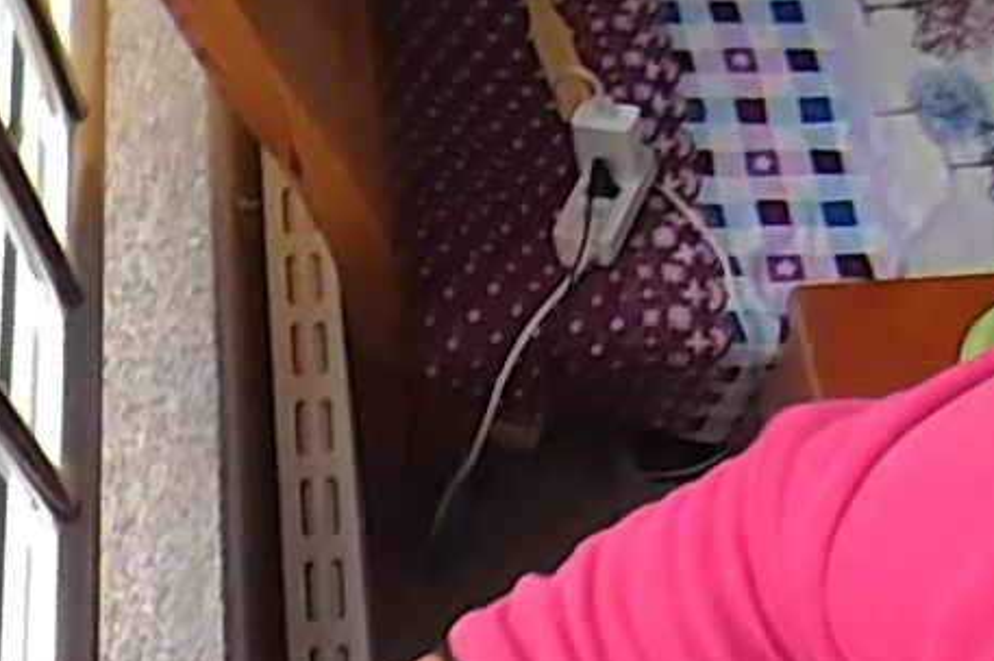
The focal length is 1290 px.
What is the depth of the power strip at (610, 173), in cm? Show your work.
Opposite edges: (610, 97), (580, 273)
Actual span ~ 15.5 cm
Span in pixels = sqrt((610 - 580)**2 + (273 - 97)**2) = 179 px
Distance = focal length * actual span / span in pixels = 1290 * 15.5 / 179 = 111.7 cm
